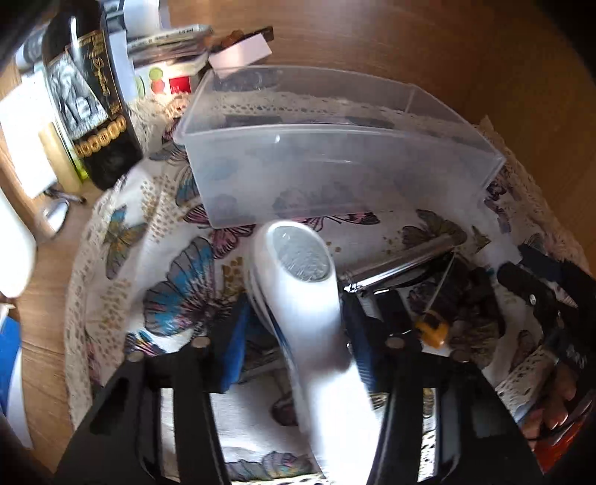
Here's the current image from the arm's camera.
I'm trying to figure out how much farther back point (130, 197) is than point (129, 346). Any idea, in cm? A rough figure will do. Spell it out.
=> Seven centimetres
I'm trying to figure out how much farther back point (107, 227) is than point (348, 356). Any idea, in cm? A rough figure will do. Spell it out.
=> Five centimetres
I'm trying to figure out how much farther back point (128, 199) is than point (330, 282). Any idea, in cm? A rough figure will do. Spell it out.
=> Six centimetres
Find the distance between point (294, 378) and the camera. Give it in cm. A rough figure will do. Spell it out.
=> Nine centimetres
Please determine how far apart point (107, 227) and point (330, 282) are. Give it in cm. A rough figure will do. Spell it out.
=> Eighteen centimetres
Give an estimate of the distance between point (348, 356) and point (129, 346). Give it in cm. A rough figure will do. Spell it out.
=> Eleven centimetres
